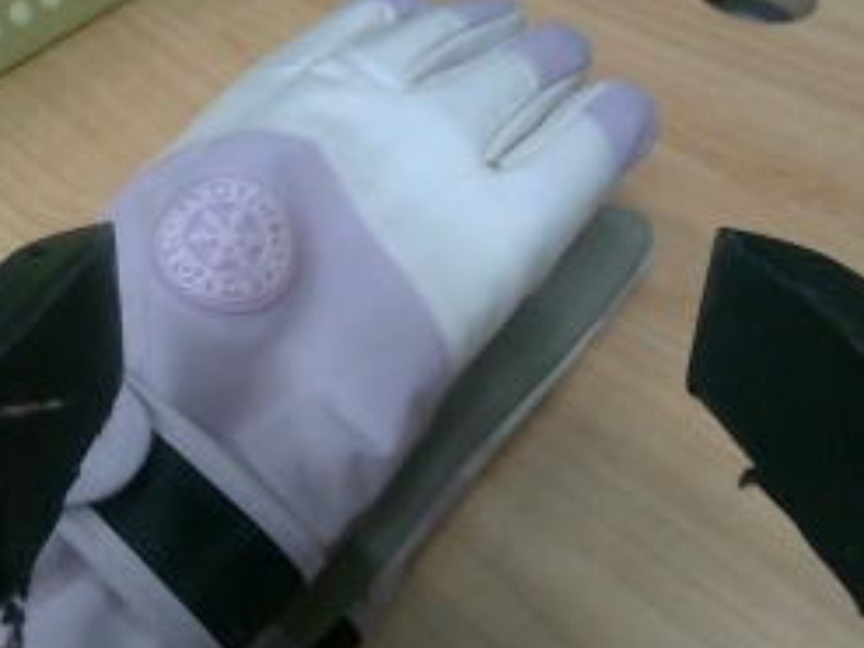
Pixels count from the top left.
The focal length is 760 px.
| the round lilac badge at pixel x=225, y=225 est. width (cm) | 2.6 |
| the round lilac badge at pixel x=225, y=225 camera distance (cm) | 15.1 |
